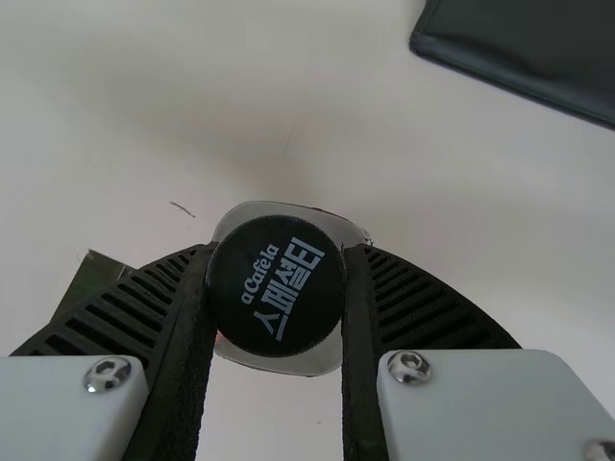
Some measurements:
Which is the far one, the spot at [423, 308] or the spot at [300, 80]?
The spot at [300, 80] is the farther one.

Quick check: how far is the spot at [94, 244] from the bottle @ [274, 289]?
It comes to 23.7 centimeters.

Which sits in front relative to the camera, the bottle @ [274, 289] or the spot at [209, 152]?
The bottle @ [274, 289] sits closer.

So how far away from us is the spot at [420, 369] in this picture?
Depth: 6.3 centimeters.

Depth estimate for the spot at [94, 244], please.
I'd say 28.1 centimeters.

